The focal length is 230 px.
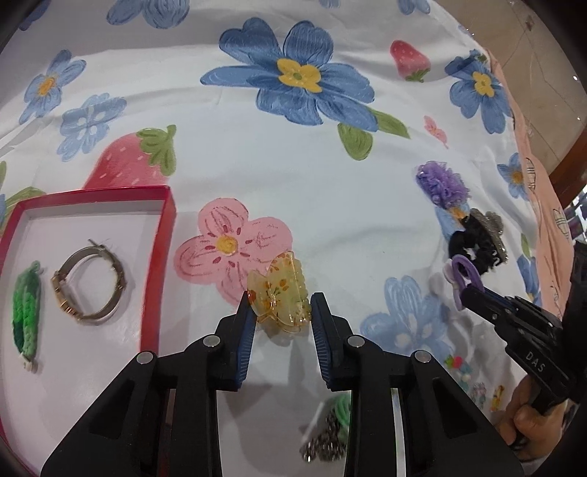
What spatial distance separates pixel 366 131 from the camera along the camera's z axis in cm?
25.9

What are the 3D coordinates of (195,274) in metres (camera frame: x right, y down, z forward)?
(-0.058, 0.022, 0.141)

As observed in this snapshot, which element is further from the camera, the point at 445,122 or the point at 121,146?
the point at 445,122

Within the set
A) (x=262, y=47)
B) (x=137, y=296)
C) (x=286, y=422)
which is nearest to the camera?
(x=286, y=422)

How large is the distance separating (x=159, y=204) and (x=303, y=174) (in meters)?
0.12

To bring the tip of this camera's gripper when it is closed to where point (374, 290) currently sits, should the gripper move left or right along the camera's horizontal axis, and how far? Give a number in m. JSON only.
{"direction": "right", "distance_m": 0.069}

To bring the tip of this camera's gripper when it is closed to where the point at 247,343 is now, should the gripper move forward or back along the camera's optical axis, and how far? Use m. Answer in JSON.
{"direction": "back", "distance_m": 0.045}

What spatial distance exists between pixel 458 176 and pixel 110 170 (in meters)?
0.42

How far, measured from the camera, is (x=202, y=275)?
14.2 centimetres

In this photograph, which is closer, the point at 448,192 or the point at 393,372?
the point at 393,372

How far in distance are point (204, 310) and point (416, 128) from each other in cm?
43.5

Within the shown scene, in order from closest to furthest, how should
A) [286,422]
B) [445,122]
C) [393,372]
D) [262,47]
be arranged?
1. [393,372]
2. [286,422]
3. [262,47]
4. [445,122]

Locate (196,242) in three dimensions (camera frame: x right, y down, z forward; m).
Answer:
(-0.061, 0.001, 0.152)

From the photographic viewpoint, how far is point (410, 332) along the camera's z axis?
14.9cm

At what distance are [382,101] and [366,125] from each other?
0.376ft

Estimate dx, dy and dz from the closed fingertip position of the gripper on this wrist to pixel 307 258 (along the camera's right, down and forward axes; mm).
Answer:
(18, -22, 30)

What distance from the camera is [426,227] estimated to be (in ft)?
0.66

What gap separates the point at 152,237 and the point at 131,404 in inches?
5.03

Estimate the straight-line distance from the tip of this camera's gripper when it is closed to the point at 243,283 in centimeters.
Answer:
3.0

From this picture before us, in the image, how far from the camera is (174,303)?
12.9 centimetres

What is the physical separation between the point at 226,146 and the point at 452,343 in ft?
0.92

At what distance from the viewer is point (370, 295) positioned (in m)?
0.16

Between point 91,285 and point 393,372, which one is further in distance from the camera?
point 91,285

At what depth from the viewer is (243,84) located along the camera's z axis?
0.24 metres

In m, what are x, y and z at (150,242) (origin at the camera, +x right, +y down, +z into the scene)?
(-0.096, 0.001, 0.145)

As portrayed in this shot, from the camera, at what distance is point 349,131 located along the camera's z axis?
0.24m

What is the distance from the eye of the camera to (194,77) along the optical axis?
0.740 ft
